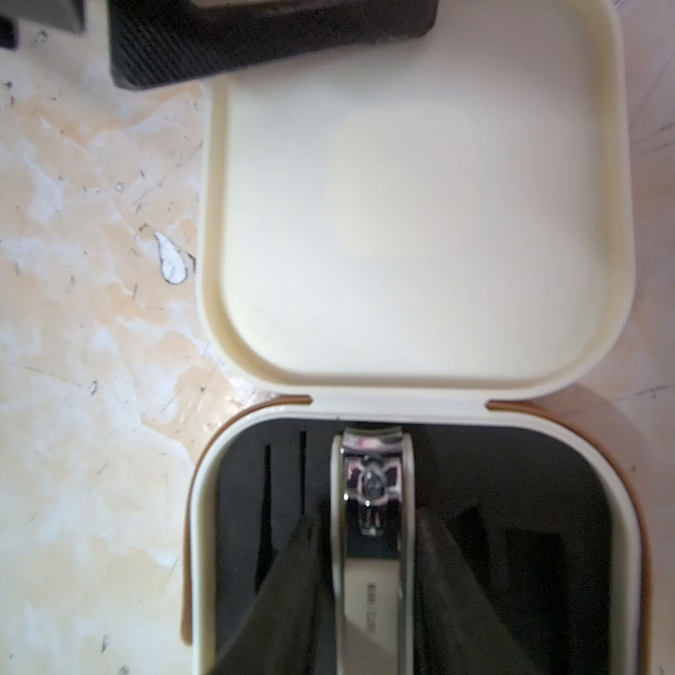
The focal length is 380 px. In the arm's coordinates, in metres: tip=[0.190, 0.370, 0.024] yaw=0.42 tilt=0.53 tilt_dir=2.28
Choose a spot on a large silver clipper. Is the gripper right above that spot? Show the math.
Large silver clipper: pixel (372, 485)
Going straight down, the gripper lands at: (361, 550)
Offset right in the image ≈ 0.003 m
Offset up in the image ≈ 0.016 m
Image right, in the arm's axes = (cos(yaw), sin(yaw)) = (cos(0.42), sin(0.42)) = (0.913, 0.408)
Image up, in the arm's axes = (-sin(yaw), cos(yaw)) = (-0.408, 0.913)
Move = offset right × image right + offset up × image up = 0.003 × (0.913, 0.408) + 0.016 × (-0.408, 0.913) = (-0.004, 0.016) m
Goal = tip + move = (0.190, 0.370) + (-0.004, 0.016) = (0.186, 0.386) m
Distance to move = √((-0.004)² + 0.016²) = 0.016 m
Lined up (within 0.02 m)? 0.016 < 0.02, so yes
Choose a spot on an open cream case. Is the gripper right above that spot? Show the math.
Open cream case: pixel (416, 233)
Going straight down, the gripper lands at: (361, 550)
Offset right in the image ≈ 0.013 m
Offset up in the image ≈ 0.076 m
Image right, in the arm's axes = (cos(yaw), sin(yaw)) = (cos(0.42), sin(0.42)) = (0.913, 0.408)
Image up, in the arm's axes = (-sin(yaw), cos(yaw)) = (-0.408, 0.913)
Move = offset right × image right + offset up × image up = 0.013 × (0.913, 0.408) + 0.076 × (-0.408, 0.913) = (-0.019, 0.075) m
Goal = tip + move = (0.190, 0.370) + (-0.019, 0.075) = (0.171, 0.445) m
Distance to move = √((-0.019)² + 0.075²) = 0.077 m
Lined up (within 0.02 m)? 0.077 ≥ 0.02, so no
